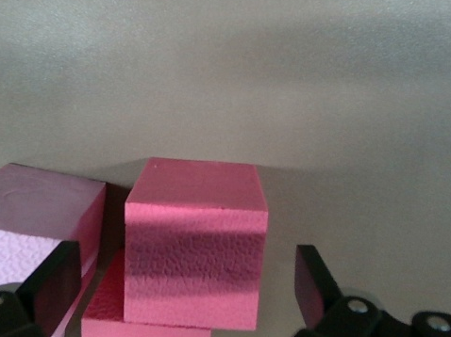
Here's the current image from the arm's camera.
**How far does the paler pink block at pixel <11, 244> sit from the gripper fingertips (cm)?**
7.6cm

